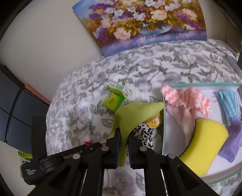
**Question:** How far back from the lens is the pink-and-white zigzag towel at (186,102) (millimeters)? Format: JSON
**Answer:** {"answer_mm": 158}

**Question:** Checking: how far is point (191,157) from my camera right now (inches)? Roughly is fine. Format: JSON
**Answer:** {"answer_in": 4}

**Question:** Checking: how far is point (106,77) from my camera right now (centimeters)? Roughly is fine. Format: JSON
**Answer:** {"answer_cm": 38}

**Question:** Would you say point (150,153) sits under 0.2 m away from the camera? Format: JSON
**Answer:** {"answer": true}

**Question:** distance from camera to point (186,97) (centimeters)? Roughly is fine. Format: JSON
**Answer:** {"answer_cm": 16}

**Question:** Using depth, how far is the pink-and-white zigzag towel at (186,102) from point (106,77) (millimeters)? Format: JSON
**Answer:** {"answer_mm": 316}

